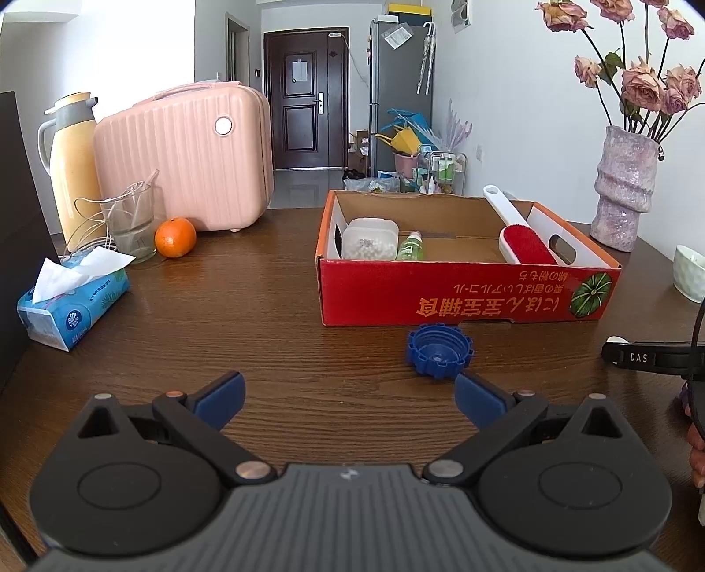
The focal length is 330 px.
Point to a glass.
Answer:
(132, 229)

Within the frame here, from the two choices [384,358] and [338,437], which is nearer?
[338,437]

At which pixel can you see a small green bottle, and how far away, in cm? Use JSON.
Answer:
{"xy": [410, 247], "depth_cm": 38.3}

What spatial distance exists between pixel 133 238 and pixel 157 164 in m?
0.12

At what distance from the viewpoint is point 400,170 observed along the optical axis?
265.6 cm

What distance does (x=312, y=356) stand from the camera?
27.7cm

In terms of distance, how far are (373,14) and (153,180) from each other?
4.63 meters

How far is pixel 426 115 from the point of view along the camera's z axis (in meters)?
2.66

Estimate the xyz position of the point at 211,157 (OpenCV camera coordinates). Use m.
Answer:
(-0.208, -0.203, 0.431)

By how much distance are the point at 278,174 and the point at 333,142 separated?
91.3 centimetres

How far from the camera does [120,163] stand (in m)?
0.41

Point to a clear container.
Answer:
(369, 238)

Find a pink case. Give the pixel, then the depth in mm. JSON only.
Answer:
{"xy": [185, 159], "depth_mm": 426}

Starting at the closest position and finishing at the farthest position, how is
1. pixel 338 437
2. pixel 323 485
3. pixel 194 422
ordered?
pixel 323 485
pixel 194 422
pixel 338 437

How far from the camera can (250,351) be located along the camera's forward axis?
28.0 cm

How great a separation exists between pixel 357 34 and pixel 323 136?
63.75 inches

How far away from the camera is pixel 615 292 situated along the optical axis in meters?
0.36

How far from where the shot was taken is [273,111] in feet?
13.46

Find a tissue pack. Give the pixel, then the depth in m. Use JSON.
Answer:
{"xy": [71, 308], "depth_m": 0.259}

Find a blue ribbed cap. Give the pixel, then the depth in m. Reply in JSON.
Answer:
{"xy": [439, 357], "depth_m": 0.261}

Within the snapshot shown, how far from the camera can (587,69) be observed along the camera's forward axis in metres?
0.40

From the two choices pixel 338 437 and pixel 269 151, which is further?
pixel 269 151

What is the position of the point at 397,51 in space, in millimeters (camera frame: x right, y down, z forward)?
(412, -2153, 2334)
